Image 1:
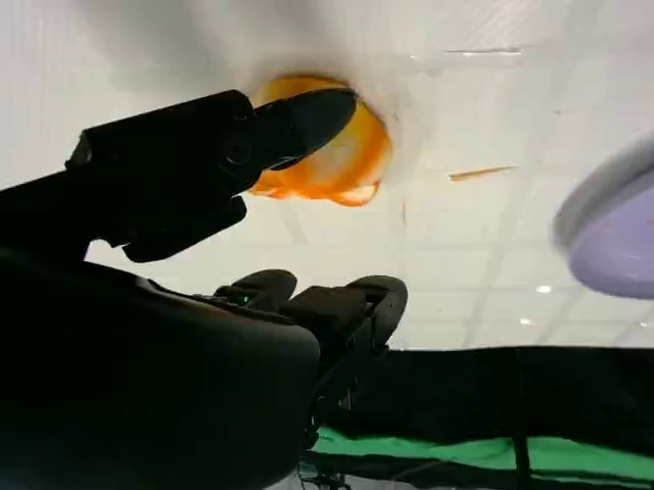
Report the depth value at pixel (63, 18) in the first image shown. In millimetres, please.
Approx. 206 mm
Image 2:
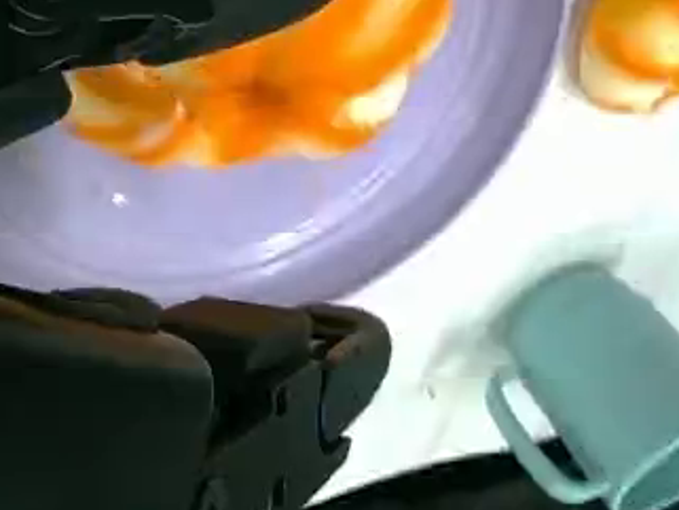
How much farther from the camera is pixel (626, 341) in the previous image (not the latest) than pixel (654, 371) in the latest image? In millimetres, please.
107 mm
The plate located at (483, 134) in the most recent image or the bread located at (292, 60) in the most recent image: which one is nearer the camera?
The bread
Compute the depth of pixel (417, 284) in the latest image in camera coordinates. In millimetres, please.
Approx. 370 mm
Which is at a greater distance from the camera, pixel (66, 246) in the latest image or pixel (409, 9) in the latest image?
Pixel (66, 246) in the latest image
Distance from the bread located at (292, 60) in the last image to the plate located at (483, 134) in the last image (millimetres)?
Approx. 110 mm
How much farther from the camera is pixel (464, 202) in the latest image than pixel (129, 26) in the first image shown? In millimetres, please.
94 mm
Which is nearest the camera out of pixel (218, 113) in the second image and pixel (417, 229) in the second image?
Pixel (218, 113) in the second image
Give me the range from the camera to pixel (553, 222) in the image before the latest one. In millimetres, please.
Approx. 303 mm
